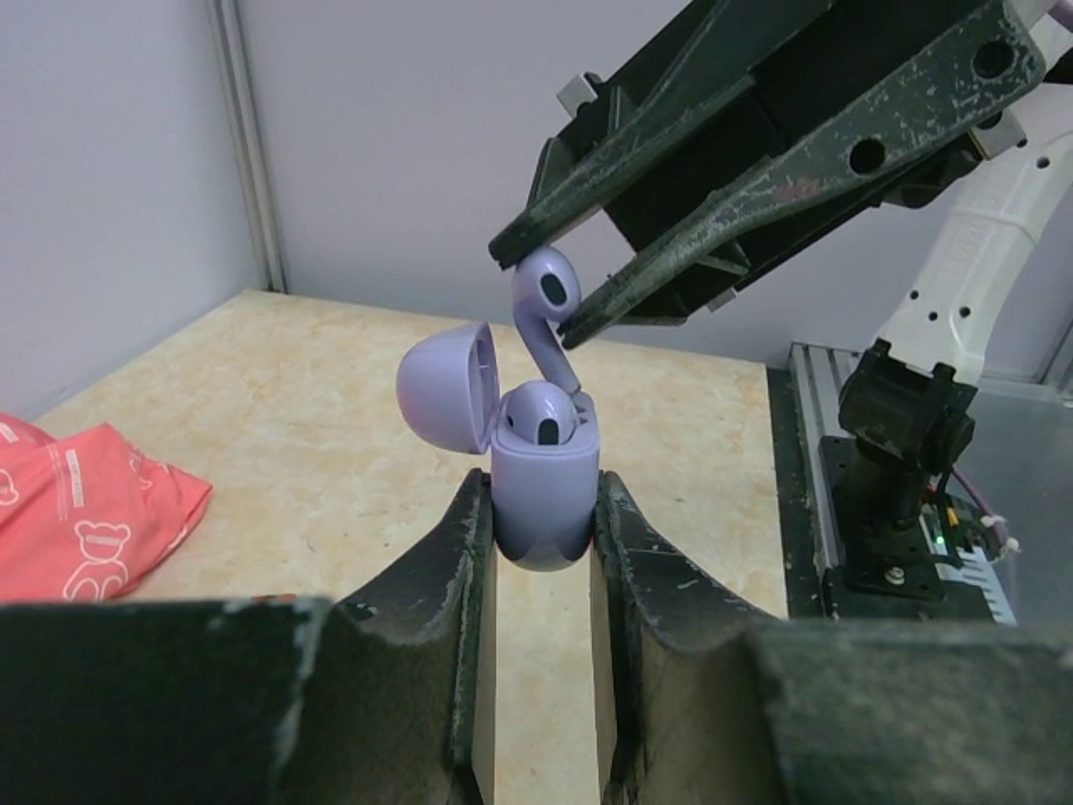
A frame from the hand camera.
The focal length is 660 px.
In camera coordinates, the pink cloth near x=94, y=512 has a depth of 44.2 centimetres.
From where the picture was taken, the earbud near x=539, y=410 is about 11.4 centimetres away.
For the earbud near x=539, y=410, the width is 1.3 centimetres.
